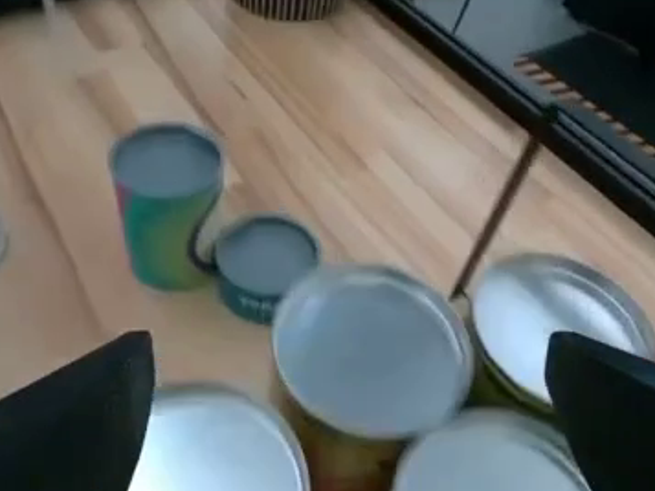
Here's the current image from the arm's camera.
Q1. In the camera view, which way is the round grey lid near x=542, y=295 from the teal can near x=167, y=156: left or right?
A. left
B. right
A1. B

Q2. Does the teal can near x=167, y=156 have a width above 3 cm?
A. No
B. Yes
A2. B

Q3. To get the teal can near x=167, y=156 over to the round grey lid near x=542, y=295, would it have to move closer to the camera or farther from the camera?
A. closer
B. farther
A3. A

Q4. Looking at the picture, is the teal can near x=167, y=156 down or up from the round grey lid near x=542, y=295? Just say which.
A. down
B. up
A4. B

